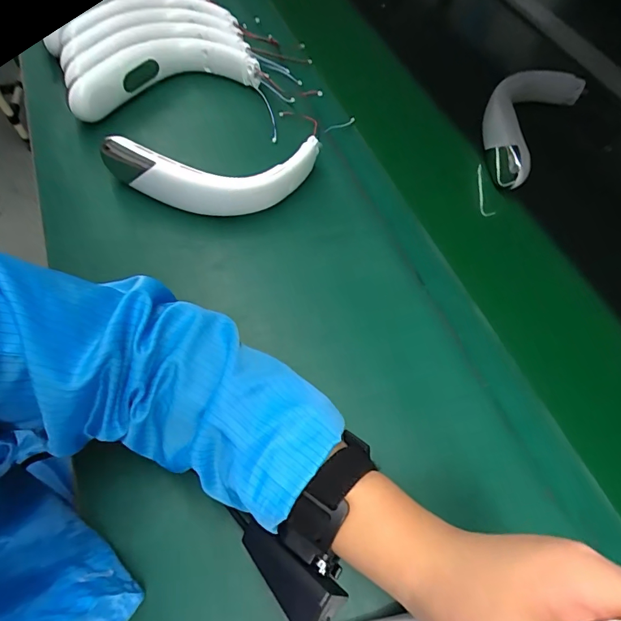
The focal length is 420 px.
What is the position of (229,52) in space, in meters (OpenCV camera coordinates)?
(-0.106, -0.340, 0.549)

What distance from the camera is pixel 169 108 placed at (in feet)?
1.936

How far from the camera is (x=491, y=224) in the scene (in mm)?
887

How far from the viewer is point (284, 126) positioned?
55.6 centimetres

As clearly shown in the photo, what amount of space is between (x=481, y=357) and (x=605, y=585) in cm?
23.2

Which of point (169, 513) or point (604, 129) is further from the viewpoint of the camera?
point (604, 129)

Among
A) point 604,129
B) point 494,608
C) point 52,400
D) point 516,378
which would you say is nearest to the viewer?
point 494,608

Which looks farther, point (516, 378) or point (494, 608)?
point (516, 378)

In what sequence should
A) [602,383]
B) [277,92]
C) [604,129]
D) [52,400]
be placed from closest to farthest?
[52,400] → [277,92] → [604,129] → [602,383]

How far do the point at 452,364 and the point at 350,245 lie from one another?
163 millimetres

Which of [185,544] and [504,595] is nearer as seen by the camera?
[504,595]

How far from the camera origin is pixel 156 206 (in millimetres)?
472

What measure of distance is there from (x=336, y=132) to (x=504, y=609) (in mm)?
495

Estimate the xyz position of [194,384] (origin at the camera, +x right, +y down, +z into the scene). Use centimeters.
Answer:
(-7.4, 4.8, 26.8)

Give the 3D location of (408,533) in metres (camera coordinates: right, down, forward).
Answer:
(0.050, 0.115, 0.215)

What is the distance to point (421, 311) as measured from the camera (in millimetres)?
419

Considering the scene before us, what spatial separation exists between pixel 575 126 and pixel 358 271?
1.817ft

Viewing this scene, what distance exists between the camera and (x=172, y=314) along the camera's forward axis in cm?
29.4

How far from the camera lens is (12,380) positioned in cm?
22.7

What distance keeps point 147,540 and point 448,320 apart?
0.323 m

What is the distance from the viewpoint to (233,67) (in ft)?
1.797

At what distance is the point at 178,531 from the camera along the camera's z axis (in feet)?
1.059

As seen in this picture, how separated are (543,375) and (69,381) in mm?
1165
